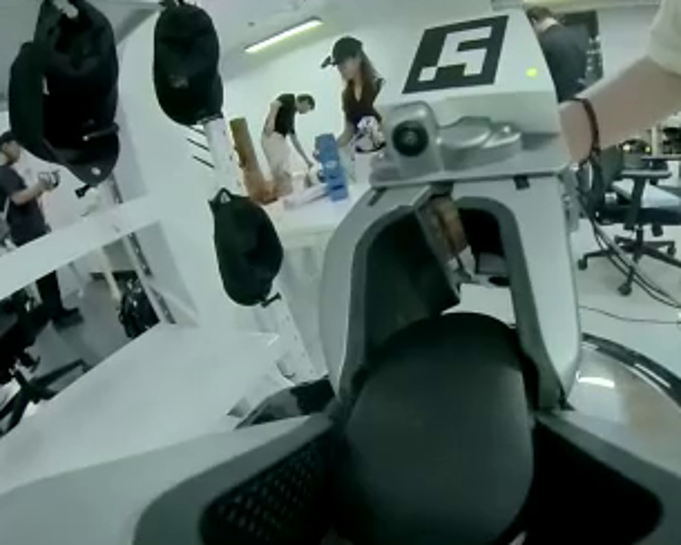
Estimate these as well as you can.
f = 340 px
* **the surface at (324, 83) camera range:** 4.17 m.
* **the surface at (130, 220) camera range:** 0.58 m.
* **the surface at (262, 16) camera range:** 3.85 m.
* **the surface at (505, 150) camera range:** 0.13 m.
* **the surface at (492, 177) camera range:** 0.13 m.
